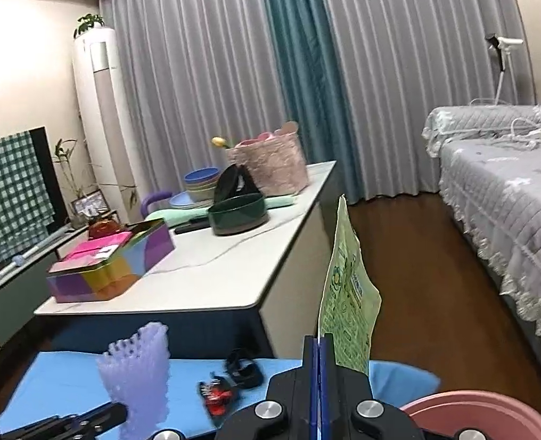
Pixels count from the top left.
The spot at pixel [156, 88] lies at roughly 2.30m from the camera.
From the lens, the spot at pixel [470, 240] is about 1.10m away.
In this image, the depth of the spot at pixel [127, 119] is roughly 2.14m.
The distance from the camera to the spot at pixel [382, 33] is 1.80m.
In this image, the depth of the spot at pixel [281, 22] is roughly 1.94m.
